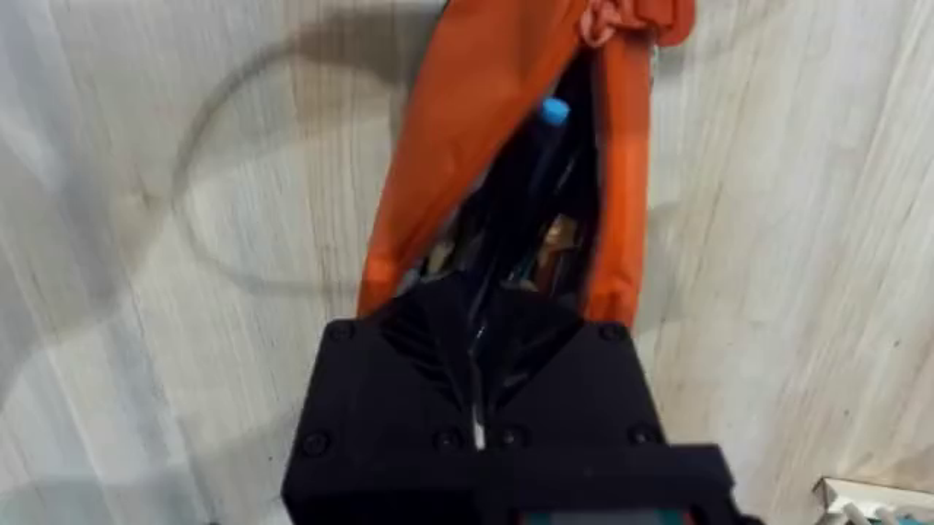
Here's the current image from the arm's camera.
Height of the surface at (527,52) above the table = 3.1 inches
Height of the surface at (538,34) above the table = 3.1 inches
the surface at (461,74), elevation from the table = 2.5 inches
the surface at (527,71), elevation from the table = 3.2 inches
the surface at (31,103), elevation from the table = 0.0 inches
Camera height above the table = 9.7 inches
